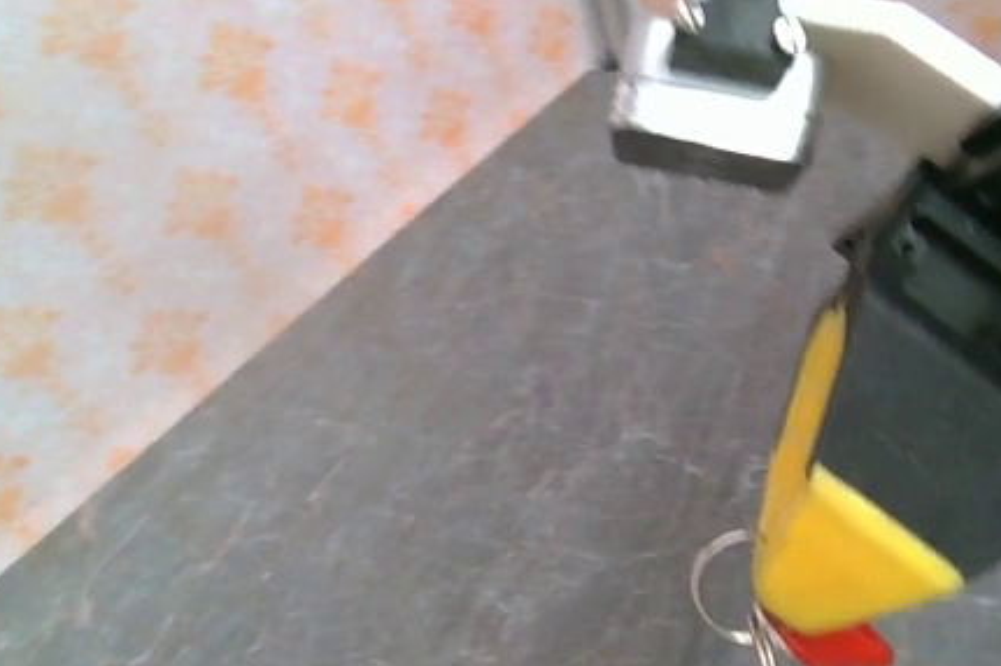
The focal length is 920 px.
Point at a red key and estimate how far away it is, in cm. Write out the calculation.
Location: (834, 646)
Endpoints: (783, 642), (892, 650)
Apparent size = √((892 - 783)² + (650 - 642)²) = 109 px
Actual size ≈ 2.4 cm
Depth = focal length × actual size / apparent size = 920 × 2.4 / 109 = 20.3 cm
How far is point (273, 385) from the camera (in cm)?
61.2
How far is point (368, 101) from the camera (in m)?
0.69
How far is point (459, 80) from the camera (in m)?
0.75
